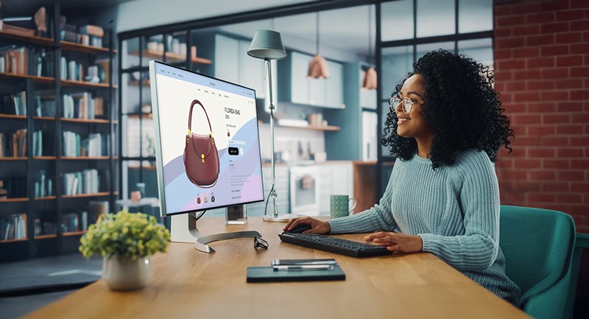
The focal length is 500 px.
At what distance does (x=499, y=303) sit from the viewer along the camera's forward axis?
2.77ft

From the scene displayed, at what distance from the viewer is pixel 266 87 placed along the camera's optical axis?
23.9 ft

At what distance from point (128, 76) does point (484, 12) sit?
14.0ft

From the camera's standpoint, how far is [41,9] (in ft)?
17.5

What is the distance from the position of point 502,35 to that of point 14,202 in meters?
4.75

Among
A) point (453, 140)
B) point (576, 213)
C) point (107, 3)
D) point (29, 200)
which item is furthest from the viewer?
point (107, 3)

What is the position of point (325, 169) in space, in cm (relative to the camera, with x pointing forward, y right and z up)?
(736, 46, -14)

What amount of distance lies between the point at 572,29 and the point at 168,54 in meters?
4.28

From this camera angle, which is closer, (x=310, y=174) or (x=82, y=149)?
(x=82, y=149)

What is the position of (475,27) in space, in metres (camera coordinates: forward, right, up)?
(4.01, 1.46, 1.06)

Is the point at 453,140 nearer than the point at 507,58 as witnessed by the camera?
Yes

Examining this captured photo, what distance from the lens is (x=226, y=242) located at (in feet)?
4.91

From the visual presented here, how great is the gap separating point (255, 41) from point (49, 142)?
392 cm

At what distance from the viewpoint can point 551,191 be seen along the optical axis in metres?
3.59

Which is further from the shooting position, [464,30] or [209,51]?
[209,51]

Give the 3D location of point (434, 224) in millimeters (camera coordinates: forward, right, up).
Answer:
(1540, 431, -200)

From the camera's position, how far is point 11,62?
5.01m

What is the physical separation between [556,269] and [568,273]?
0.12 ft

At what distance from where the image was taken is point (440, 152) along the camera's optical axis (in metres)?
1.54

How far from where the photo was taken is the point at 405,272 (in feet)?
3.54

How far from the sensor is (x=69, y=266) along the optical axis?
16.1 ft

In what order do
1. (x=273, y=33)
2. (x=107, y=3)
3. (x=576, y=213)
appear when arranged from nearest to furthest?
(x=273, y=33) → (x=576, y=213) → (x=107, y=3)

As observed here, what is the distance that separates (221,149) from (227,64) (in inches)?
210
